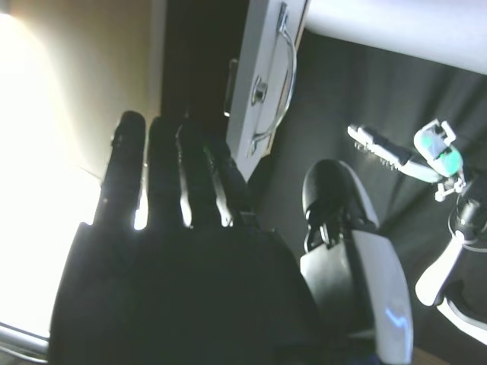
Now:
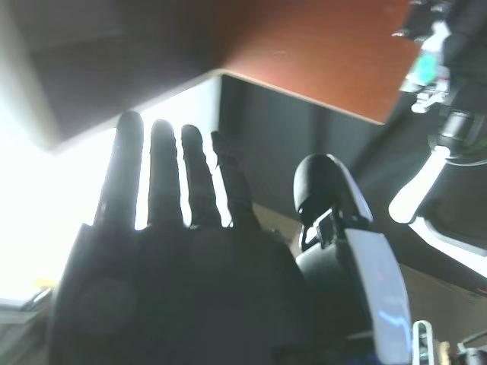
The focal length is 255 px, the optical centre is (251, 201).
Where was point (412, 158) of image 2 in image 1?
[428, 240]
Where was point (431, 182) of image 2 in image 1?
[453, 264]
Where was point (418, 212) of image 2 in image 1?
[442, 294]
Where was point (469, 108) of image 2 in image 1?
[481, 199]
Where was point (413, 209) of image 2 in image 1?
[436, 290]
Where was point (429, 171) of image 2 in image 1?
[449, 253]
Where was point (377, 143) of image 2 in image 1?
[392, 223]
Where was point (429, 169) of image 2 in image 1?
[449, 252]
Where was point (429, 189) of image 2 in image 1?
[451, 271]
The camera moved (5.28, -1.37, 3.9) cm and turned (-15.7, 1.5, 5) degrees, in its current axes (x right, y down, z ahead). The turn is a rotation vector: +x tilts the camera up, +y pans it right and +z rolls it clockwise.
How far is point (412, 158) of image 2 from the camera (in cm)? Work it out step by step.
In image 1: (428, 240)
Lens distortion: small
Corrected for the turn = (428, 240) rotated by (15.7, -1.5, -5) degrees = (419, 155)
Disparity in x = 419 - 412 = 7 px, too small to triangulate
Depth by eye ≈ 89.6 cm
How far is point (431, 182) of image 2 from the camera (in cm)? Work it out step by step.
In image 1: (453, 264)
Lens distortion: too large to triangulate
Depth by eye ≈ 57.5 cm
